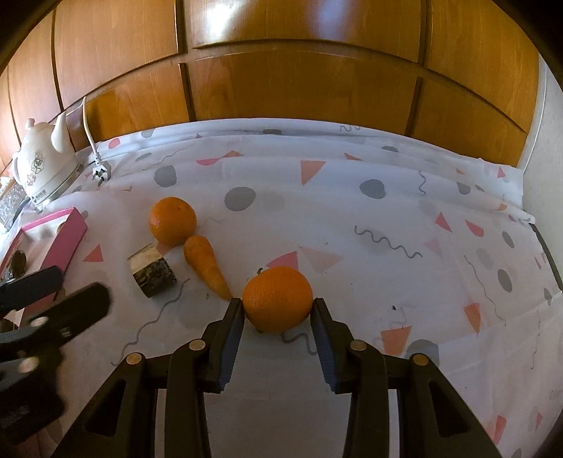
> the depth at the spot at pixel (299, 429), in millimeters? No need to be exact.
82 mm.
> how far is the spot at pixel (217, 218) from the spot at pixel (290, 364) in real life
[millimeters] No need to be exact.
Approximately 133 mm.
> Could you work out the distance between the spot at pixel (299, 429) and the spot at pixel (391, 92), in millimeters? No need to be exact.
My estimate is 416 mm.
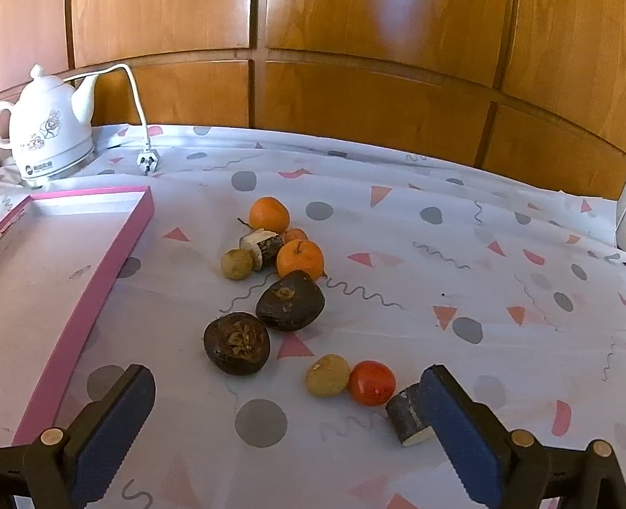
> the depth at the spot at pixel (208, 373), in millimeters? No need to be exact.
194 mm.
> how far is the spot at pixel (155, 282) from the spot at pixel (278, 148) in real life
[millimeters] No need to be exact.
Approximately 323 mm.
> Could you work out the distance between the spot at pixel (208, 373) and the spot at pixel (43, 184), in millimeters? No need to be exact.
My estimate is 450 mm.
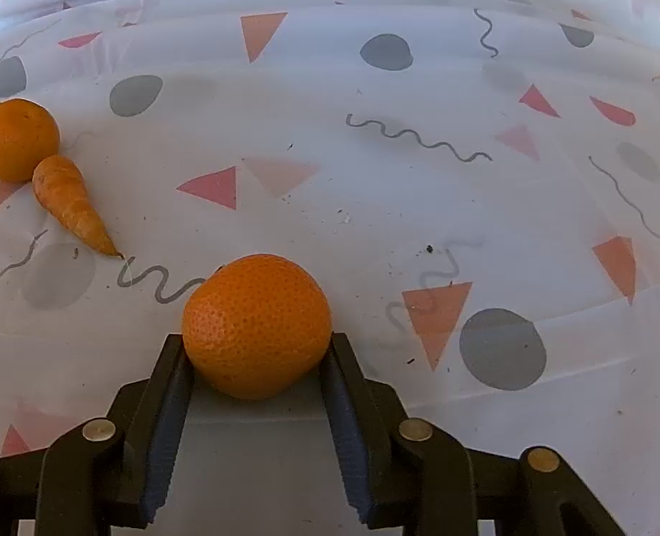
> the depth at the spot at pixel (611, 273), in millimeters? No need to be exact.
148 mm.
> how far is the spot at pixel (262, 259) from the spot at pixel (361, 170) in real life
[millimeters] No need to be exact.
Approximately 80 mm.
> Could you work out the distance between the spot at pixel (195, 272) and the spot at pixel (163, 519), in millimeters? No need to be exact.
My estimate is 79 mm.
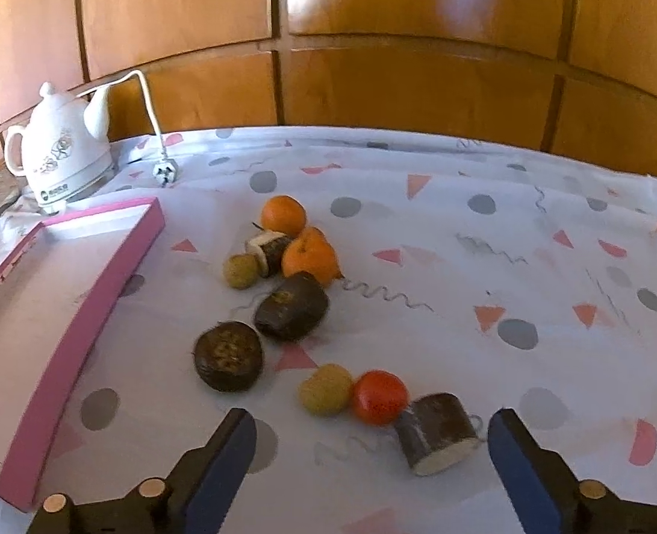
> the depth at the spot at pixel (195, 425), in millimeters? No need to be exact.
179 mm.
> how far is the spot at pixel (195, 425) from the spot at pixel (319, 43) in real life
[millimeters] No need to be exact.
Approximately 473 mm.
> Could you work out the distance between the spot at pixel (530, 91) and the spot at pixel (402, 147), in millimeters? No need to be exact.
My estimate is 198 mm.
